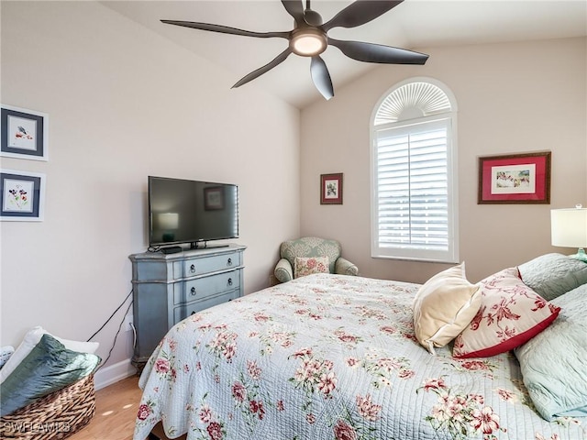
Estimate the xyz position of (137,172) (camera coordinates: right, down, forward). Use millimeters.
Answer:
(-1298, -392, 2488)

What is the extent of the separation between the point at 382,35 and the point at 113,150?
275cm

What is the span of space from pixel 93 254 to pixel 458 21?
367 centimetres

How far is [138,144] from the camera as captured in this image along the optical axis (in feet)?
8.20

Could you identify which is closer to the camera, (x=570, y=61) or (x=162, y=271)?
(x=162, y=271)

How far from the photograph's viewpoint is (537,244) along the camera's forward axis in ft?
9.56

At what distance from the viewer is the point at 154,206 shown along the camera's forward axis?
7.70 ft

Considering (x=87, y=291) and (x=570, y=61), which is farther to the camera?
(x=570, y=61)

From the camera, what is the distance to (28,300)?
75.7 inches

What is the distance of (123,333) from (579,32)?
465 cm

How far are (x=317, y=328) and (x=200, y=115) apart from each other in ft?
8.00

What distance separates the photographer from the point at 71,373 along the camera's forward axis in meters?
1.72

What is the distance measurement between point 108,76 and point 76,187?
2.95ft

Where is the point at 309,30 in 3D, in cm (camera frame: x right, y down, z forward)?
(9, -109, 173)

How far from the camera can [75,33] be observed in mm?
2127

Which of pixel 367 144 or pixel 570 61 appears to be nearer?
pixel 570 61

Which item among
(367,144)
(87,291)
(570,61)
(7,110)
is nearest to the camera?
(7,110)

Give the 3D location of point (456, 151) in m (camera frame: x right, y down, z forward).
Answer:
(1.77, -0.74, 3.27)

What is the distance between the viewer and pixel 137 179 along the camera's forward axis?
249cm

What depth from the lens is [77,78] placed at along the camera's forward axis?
213 centimetres

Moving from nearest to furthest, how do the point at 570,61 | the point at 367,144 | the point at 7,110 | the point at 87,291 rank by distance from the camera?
the point at 7,110, the point at 87,291, the point at 570,61, the point at 367,144

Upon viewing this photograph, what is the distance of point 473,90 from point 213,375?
141 inches

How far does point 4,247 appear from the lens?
1.82 metres
